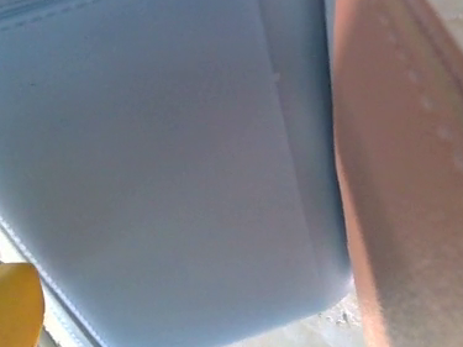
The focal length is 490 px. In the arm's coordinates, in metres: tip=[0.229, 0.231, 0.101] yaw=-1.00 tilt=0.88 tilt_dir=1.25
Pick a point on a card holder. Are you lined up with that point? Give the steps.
Card holder: pixel (133, 162)
Going straight down, the gripper lands at: (297, 279)
Error right in the picture ≈ -0.010 m
Error up in the picture ≈ 0.023 m
Picture right, in the arm's axes = (cos(yaw), sin(yaw)) = (cos(-1.00), sin(-1.00)) = (0.540, -0.841)
Picture up, in the arm's axes = (-sin(yaw), cos(yaw)) = (0.841, 0.540)
Move = error right * picture right + error up * picture up = -0.010 * (0.540, -0.841) + 0.023 * (0.841, 0.540) = (0.014, 0.021) m
New position = tip + move = (0.229, 0.231) + (0.014, 0.021) = (0.243, 0.252) m
Distance to move = sqrt(0.014^2 + 0.021^2) = 0.025 m
Lined up (within 0.02 m)? 0.025 >= 0.02, so no
